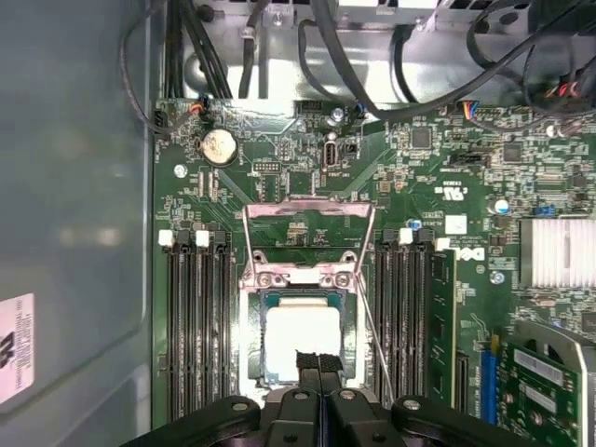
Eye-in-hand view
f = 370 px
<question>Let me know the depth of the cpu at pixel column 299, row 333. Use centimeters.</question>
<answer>21.8 cm</answer>
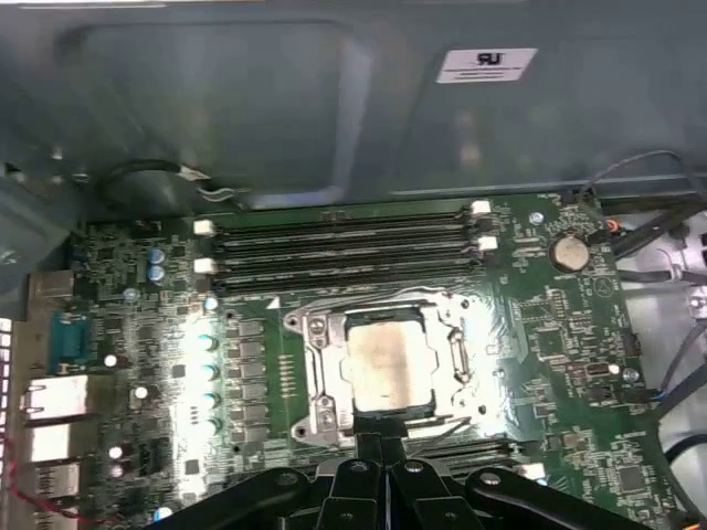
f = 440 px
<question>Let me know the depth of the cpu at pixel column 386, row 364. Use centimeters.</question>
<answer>22.4 cm</answer>
